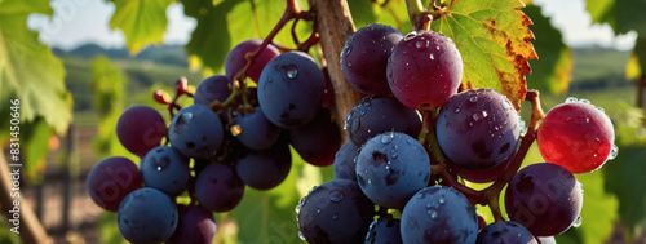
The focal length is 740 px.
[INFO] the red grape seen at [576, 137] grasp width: 1.9 cm
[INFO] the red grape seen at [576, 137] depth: 18.1 cm
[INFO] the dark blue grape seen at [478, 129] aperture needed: 2.0 cm
